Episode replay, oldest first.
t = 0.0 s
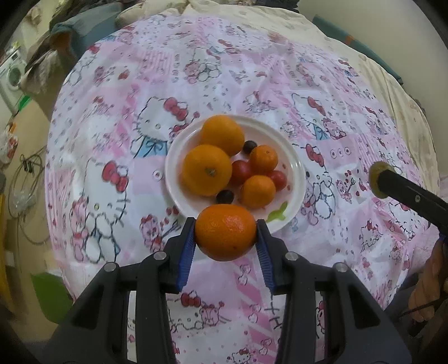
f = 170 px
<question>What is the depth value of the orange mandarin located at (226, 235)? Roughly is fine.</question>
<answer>0.10 meters</answer>
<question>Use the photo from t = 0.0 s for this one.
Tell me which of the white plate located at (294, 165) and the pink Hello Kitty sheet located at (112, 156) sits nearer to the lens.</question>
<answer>the pink Hello Kitty sheet</answer>
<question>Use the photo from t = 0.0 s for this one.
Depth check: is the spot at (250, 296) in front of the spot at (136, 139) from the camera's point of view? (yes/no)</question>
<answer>yes</answer>
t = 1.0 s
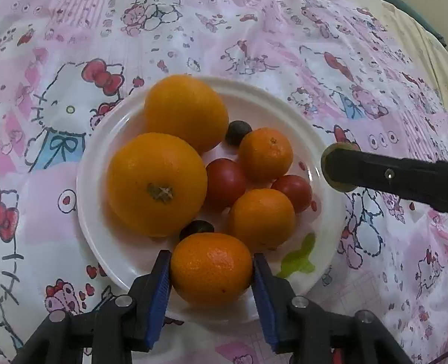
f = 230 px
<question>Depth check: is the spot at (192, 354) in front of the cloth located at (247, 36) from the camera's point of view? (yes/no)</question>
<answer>yes</answer>
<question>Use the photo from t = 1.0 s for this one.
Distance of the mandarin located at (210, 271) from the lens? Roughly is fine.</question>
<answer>0.09 meters</answer>
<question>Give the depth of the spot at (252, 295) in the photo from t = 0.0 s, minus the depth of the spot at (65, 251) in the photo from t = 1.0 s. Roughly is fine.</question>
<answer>0.06 meters</answer>
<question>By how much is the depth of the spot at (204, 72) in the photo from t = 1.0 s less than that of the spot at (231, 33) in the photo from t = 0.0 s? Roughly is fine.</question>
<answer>0.24 meters</answer>
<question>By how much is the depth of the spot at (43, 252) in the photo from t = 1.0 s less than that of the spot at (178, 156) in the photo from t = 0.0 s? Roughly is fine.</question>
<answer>0.12 meters</answer>
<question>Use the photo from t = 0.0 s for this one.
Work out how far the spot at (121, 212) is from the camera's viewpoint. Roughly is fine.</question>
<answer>0.18 meters</answer>
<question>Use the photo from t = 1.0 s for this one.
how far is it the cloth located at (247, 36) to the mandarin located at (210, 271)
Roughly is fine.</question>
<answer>0.29 meters</answer>
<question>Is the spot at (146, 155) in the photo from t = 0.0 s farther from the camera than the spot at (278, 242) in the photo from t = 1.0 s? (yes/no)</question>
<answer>yes</answer>
